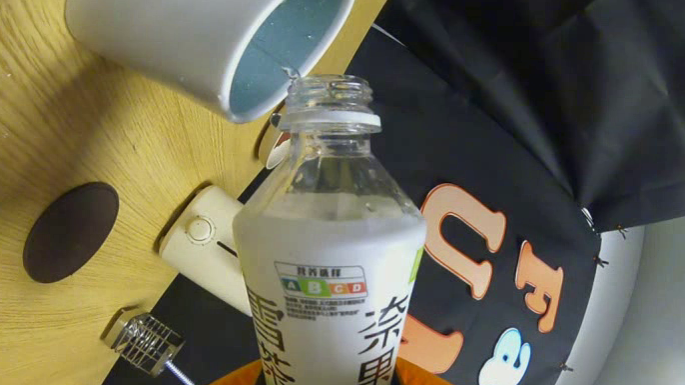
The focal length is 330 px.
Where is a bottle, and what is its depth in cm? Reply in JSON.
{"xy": [328, 223], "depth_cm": 7.6}
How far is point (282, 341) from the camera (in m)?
0.090
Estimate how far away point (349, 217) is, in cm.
7.8
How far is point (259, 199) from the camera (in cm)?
8.6
